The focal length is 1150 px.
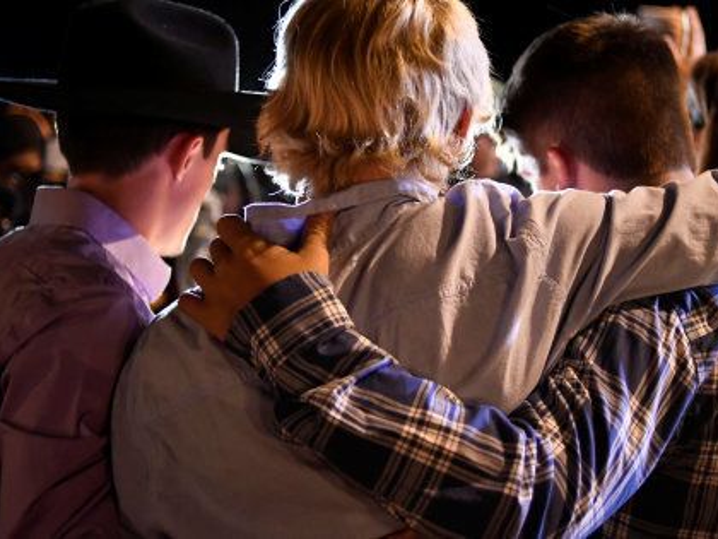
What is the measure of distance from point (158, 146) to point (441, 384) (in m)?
0.80

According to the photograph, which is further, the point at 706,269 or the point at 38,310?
the point at 38,310

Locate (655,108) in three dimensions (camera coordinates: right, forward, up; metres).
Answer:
(0.50, 1.93, 0.27)

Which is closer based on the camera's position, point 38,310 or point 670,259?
point 670,259

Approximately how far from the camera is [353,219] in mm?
1483

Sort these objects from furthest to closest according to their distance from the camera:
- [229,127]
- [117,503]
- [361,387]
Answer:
[229,127] > [117,503] > [361,387]

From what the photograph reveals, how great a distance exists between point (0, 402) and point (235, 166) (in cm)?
547

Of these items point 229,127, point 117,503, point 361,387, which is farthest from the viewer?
point 229,127

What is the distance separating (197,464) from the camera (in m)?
1.44

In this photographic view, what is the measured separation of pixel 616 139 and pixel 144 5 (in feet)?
2.74

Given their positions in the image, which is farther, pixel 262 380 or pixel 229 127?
pixel 229 127

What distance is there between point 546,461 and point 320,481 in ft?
0.90

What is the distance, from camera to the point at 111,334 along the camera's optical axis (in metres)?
1.73

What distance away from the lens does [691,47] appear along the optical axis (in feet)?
10.1

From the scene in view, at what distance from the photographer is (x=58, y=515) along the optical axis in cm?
168

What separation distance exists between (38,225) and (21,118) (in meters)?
4.09

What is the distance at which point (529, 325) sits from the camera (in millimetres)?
1404

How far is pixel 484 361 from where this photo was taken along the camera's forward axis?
54.7 inches

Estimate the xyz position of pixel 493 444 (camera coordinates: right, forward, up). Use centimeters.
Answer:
(15, 132, -20)

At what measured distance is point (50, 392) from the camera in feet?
5.55

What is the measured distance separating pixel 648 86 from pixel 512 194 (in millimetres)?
559

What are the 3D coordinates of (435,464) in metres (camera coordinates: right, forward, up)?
(0.09, 1.32, -0.22)

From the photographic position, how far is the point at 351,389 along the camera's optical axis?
4.38 feet
